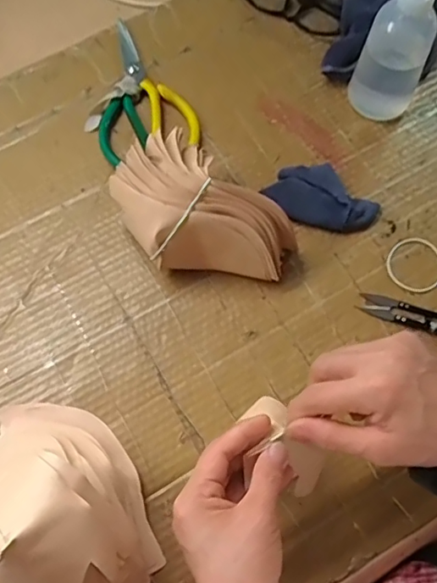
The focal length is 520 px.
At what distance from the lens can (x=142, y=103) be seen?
589 mm

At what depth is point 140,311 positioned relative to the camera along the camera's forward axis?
486mm

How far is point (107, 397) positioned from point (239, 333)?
133 millimetres

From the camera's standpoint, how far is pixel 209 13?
0.643m

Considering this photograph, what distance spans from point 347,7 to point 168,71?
7.82 inches

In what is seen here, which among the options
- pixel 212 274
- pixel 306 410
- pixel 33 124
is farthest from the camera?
pixel 33 124

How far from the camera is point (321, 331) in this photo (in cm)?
48.2

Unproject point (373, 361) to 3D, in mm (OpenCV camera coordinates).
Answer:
(97, 45, 325)

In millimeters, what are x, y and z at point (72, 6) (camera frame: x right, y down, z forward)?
(-174, -331, 667)

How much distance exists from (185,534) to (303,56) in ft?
1.750

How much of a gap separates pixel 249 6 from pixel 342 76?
5.73 inches

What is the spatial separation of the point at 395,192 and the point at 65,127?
13.72 inches

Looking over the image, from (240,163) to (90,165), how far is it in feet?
0.504

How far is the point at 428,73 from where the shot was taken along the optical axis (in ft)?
2.019

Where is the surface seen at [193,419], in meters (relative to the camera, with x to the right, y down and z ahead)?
(-0.022, 0.113, 0.441)

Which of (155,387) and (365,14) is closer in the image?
(155,387)

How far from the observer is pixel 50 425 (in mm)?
403

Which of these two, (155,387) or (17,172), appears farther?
(17,172)

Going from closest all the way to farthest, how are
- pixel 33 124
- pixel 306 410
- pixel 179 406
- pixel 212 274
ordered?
pixel 306 410, pixel 179 406, pixel 212 274, pixel 33 124

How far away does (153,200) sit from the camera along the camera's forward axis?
0.449 meters

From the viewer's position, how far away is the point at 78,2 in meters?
0.671

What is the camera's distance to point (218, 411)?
445mm

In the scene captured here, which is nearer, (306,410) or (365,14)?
(306,410)
